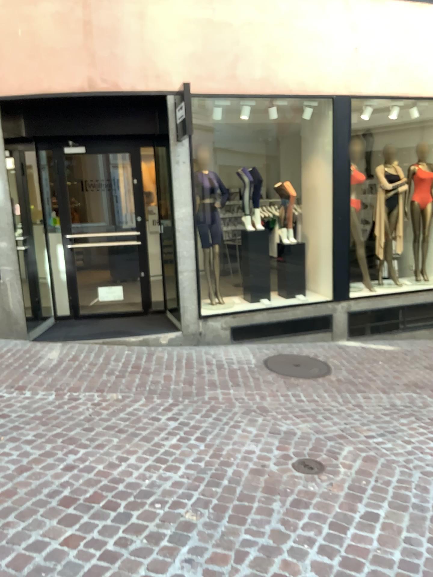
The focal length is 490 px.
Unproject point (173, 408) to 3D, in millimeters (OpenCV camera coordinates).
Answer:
(-343, 951, 3811)

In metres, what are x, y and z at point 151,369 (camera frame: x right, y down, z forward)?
(-0.65, 0.82, 4.79)

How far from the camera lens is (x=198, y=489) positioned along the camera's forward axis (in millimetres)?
2609

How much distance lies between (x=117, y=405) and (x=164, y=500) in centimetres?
141

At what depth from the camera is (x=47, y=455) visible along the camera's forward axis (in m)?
2.91

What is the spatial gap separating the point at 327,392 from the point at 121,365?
201 centimetres

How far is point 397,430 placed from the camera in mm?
3543

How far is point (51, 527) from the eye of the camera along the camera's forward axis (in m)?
2.23

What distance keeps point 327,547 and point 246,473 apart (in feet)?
2.40

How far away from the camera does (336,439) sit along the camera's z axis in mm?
3338

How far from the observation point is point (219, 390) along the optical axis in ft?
14.1

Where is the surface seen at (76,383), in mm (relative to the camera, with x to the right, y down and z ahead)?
(-1226, 840, 4234)

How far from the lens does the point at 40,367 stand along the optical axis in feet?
15.0

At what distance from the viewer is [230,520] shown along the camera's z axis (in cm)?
233

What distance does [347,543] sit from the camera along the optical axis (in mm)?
2197

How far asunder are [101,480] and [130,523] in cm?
44
